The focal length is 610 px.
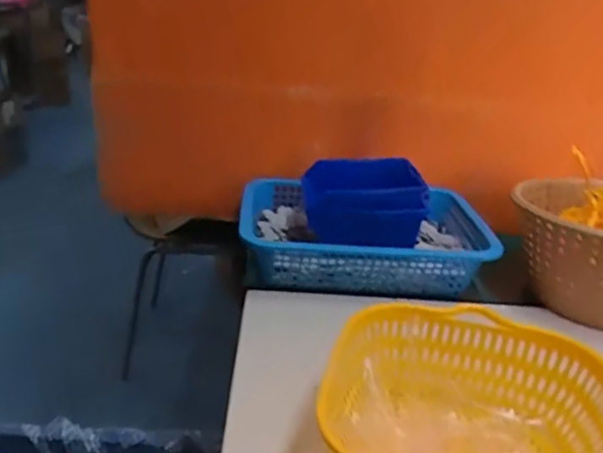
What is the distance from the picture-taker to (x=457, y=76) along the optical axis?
893 millimetres

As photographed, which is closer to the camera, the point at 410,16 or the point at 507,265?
the point at 507,265

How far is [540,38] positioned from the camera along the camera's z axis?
91.2 cm

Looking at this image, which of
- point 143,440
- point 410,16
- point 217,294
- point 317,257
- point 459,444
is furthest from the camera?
point 217,294

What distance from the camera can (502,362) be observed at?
483 mm

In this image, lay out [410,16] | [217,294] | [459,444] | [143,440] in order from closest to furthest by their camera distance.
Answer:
[459,444] → [410,16] → [143,440] → [217,294]

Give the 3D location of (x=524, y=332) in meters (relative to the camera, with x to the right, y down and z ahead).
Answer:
(0.174, 0.082, 0.473)

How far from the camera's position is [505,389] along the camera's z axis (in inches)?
19.05

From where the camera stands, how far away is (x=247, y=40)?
2.048ft

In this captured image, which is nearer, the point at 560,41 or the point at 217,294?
the point at 560,41

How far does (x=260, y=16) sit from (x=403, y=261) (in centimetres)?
29.0

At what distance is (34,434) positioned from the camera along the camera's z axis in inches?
35.19

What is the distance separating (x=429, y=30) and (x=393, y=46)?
0.058 m

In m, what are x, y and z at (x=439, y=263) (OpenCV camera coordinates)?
(0.150, 0.040, 0.660)

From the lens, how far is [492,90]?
3.074 ft

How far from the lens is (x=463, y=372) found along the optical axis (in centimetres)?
49.4

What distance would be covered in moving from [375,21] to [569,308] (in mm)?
397

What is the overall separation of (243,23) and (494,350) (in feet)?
1.215

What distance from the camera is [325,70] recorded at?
0.760 m

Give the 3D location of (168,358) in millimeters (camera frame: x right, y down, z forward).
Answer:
(-378, 375, 1728)

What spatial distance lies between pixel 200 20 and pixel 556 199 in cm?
51.0

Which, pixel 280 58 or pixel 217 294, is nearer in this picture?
pixel 280 58

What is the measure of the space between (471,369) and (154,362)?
1425mm
